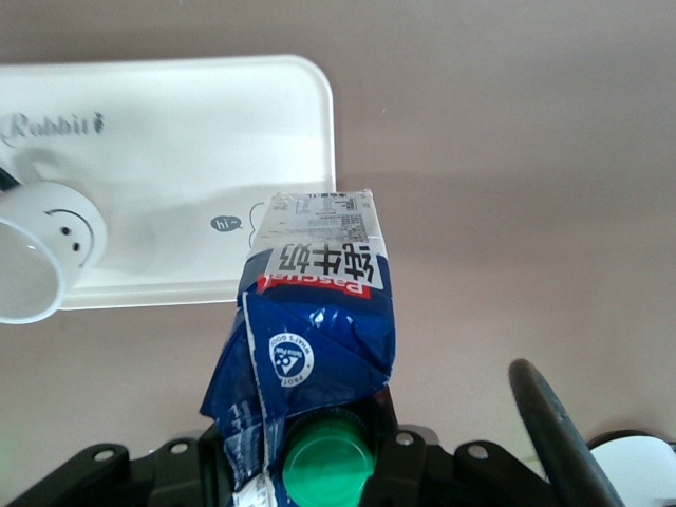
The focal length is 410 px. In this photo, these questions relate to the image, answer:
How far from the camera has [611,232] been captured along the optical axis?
0.41 metres

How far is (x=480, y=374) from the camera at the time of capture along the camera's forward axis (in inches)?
19.39

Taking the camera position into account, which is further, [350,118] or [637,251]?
[637,251]

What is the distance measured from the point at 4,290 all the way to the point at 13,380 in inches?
8.02

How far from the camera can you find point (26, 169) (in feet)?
1.12

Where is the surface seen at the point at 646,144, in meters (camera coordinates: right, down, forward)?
(0.279, -0.101, 0.368)

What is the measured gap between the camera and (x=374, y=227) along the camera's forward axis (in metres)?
0.19

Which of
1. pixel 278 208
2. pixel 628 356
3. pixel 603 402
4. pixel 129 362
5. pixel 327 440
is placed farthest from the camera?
pixel 603 402

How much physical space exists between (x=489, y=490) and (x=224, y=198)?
32.4 cm

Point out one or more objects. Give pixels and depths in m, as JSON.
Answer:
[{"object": "carton", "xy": [317, 316], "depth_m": 0.121}, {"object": "cup", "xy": [42, 248], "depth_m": 0.282}]

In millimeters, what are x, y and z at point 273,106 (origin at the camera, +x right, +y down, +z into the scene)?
(-55, -121, 332)

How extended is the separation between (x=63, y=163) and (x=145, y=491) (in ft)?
1.09

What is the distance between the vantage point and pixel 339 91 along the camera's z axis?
335 millimetres

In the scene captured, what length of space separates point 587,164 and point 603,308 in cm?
17.8

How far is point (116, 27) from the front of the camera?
307mm

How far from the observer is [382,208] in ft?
1.27

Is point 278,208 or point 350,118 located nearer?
point 278,208

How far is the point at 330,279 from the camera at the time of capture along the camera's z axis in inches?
5.41
